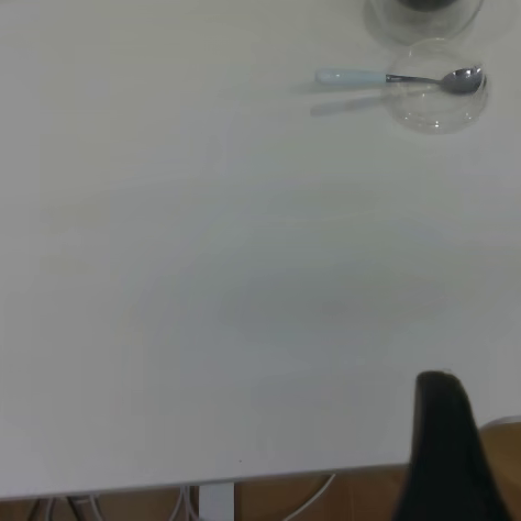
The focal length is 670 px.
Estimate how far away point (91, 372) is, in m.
0.478
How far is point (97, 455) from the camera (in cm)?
45.4
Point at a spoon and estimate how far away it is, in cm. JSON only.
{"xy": [464, 80], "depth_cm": 57.3}
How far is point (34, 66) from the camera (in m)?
0.594
